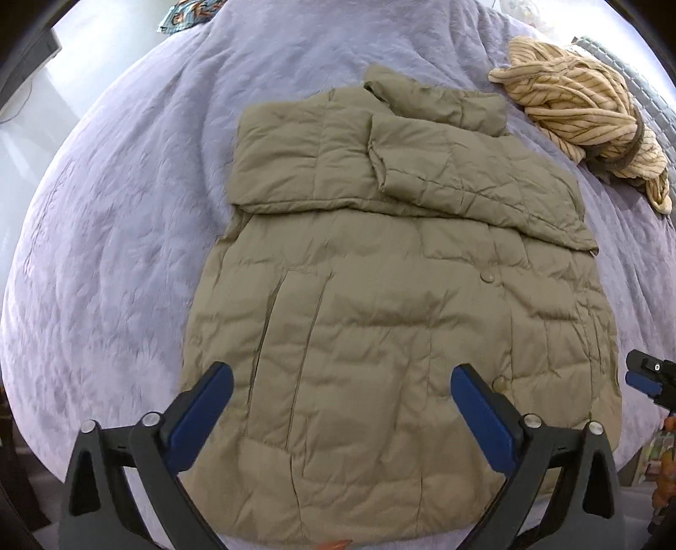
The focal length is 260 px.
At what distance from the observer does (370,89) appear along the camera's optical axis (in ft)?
1.008

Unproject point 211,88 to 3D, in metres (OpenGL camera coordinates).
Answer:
(-0.242, 0.376, -0.336)

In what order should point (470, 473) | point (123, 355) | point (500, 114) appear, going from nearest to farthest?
1. point (470, 473)
2. point (123, 355)
3. point (500, 114)

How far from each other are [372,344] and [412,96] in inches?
13.03

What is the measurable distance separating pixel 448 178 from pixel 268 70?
0.403 metres

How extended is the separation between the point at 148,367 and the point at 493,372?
1.109 ft

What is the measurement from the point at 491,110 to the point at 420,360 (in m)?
0.386

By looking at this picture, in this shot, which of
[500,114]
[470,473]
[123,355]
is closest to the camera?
[470,473]

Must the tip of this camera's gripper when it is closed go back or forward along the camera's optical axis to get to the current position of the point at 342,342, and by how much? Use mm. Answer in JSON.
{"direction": "forward", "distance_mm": 68}

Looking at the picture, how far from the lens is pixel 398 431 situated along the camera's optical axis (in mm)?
173

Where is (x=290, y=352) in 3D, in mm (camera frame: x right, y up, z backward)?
(-38, -49, -196)

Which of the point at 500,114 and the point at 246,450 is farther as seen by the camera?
the point at 500,114

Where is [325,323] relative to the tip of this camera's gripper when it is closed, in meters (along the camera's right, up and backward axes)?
(-0.011, 0.008, -0.073)

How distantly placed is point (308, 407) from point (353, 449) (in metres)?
0.048

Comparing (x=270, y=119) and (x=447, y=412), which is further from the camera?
(x=270, y=119)

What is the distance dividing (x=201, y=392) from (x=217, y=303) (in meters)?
0.139

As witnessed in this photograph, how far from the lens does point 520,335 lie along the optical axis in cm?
20.5

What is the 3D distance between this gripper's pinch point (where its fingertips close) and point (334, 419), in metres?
0.078

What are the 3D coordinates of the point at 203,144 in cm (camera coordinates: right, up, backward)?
(-19.6, 20.6, -29.5)

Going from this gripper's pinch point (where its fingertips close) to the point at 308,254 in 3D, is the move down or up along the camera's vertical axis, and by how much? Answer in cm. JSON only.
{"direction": "up", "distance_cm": 6.4}

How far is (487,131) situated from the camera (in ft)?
0.976

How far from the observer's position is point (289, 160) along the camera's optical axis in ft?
0.813

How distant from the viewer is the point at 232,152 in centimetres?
29.1

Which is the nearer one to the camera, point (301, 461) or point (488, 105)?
point (301, 461)

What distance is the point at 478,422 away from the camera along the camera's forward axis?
0.076 m

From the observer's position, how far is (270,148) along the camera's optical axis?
0.808 ft

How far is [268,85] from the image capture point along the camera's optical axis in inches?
13.35
